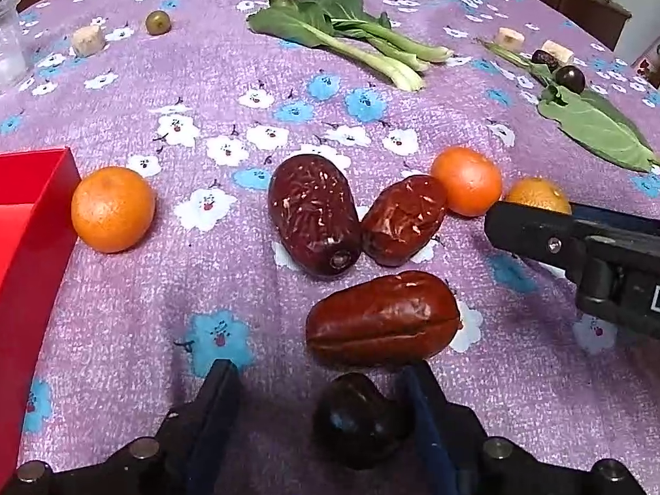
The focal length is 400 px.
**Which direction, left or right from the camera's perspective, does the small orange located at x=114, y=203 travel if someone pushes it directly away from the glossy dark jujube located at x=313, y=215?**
left

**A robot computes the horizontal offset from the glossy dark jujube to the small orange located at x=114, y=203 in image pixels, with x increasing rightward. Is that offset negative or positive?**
negative

